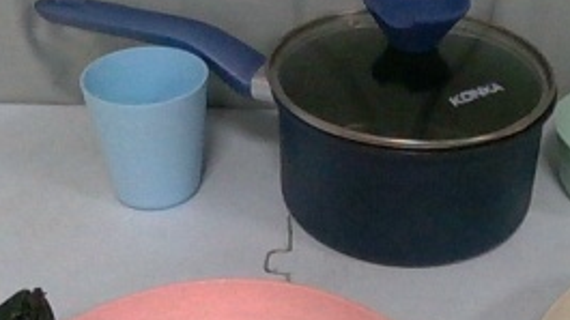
Would it be false to say the lid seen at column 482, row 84 is to the right of the light blue cup from the camera's view? Format: JSON
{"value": "no"}
If this photo were flipped top-to-bottom, would the lid be to the left or right of the light blue cup? Format: JSON
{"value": "right"}
Discarding the one that sits lower in the picture, which of the light blue cup or the lid is kept? Format: JSON
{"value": "the lid"}
